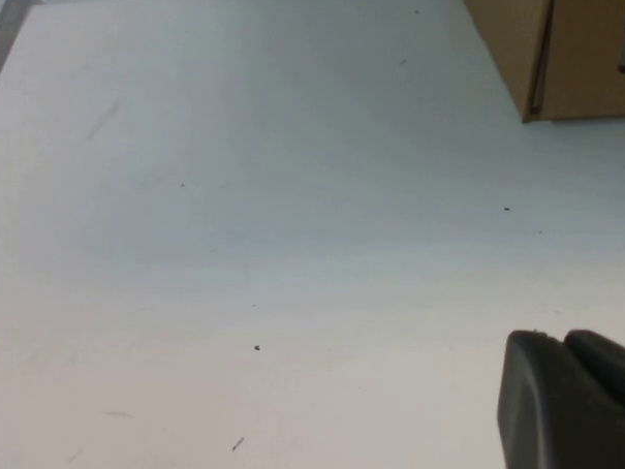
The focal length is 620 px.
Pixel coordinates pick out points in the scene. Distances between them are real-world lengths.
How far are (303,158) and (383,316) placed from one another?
0.13 metres

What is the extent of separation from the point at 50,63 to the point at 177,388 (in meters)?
0.34

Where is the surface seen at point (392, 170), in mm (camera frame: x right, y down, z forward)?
(47, -37, 368)

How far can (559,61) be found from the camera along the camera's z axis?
0.35m

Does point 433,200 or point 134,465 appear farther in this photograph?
point 433,200

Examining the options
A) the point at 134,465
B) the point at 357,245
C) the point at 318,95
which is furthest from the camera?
the point at 318,95

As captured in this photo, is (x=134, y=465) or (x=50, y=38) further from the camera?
(x=50, y=38)

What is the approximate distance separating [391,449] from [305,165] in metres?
0.19

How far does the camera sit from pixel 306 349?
284 millimetres

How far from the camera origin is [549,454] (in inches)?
3.00

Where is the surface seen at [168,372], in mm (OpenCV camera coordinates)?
(-65, 62, 282)

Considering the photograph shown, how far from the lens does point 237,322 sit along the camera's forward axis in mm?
298

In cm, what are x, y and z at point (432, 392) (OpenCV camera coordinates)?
(5.0, 6.6, 26.3)

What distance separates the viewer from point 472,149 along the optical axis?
37.8 centimetres

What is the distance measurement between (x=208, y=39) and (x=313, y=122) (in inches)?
6.16

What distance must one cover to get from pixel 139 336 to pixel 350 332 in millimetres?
100

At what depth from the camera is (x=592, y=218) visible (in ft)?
1.05

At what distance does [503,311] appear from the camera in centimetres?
28.8

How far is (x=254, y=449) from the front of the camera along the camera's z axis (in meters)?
0.25

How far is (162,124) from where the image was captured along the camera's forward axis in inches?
16.83

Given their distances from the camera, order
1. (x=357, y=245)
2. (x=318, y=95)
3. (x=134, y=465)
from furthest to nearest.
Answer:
(x=318, y=95), (x=357, y=245), (x=134, y=465)

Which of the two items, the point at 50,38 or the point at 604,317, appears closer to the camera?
the point at 604,317

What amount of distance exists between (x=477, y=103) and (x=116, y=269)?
0.25m
